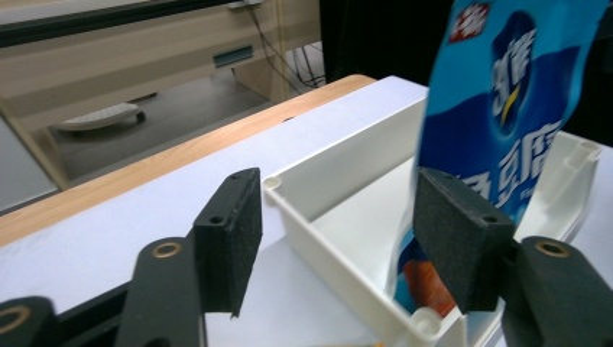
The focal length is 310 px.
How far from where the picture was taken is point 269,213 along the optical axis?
377 mm

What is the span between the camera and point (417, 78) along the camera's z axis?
4.422 feet

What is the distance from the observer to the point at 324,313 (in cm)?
27.8

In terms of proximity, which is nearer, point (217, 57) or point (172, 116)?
point (217, 57)

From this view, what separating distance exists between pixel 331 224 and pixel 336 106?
0.29m

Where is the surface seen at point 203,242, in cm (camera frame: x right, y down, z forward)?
(-2.5, 1.6, 7.5)

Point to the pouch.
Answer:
(506, 93)

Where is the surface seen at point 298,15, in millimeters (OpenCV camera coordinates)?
(-45, -827, 1633)

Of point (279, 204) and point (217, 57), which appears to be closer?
point (279, 204)

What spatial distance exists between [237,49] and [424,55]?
866mm

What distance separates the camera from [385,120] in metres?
0.38

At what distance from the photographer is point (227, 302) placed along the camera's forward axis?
0.08 metres

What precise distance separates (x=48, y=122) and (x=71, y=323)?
148.4 centimetres

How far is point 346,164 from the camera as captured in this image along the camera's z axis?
0.37 m

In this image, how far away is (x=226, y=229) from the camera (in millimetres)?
75

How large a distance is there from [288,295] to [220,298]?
230 millimetres

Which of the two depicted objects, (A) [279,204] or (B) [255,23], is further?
(B) [255,23]

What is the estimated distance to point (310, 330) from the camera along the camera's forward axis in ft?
0.88
